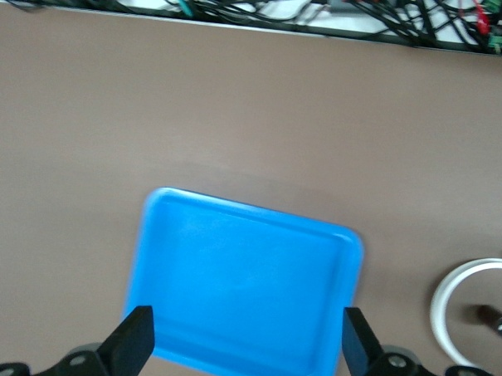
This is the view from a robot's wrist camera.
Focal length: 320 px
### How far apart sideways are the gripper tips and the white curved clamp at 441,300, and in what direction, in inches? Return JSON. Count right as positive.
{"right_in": 10}

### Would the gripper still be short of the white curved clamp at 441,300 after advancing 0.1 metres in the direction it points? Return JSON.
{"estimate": true}

